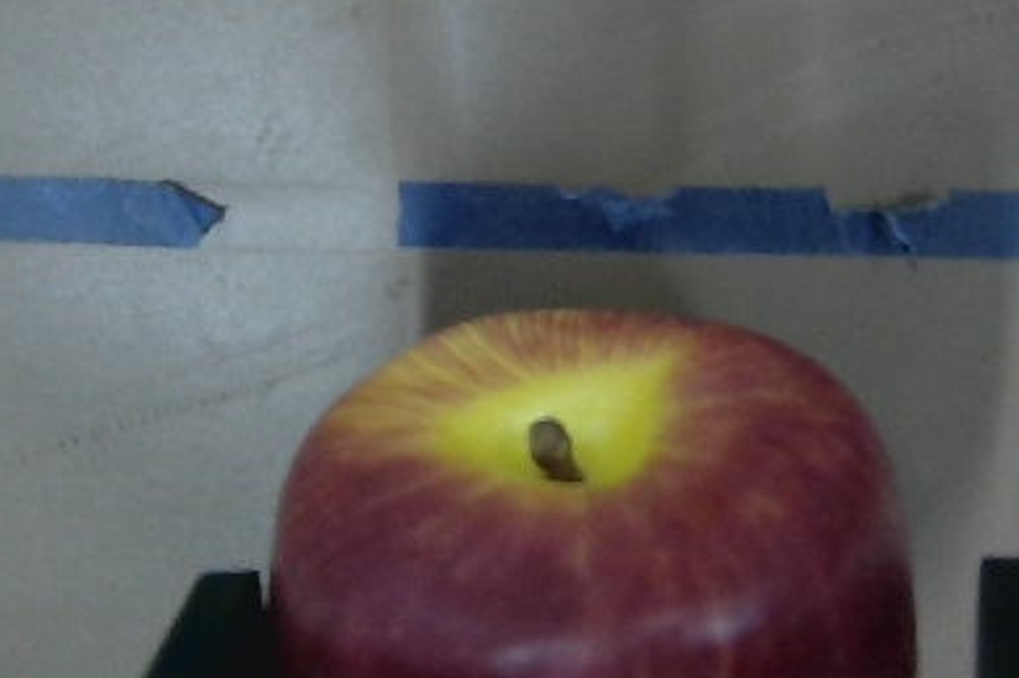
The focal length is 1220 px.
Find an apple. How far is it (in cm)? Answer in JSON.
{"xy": [590, 548], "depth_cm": 11.7}
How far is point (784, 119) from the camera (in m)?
0.16
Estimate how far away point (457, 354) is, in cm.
14.9
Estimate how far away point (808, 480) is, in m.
0.13
